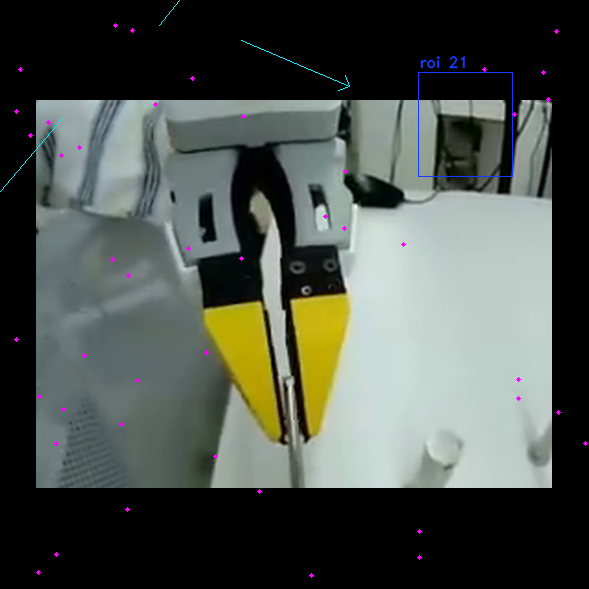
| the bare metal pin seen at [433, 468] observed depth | 164 millimetres |
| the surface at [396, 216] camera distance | 497 millimetres |
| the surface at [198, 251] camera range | 140 millimetres |
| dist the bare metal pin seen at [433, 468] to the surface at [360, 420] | 93 millimetres |
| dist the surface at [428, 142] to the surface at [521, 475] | 1950 millimetres |
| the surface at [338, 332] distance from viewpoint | 127 millimetres |
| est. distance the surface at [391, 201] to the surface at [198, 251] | 430 millimetres |
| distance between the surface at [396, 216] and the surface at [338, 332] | 406 millimetres |
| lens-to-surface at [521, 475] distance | 201 millimetres |
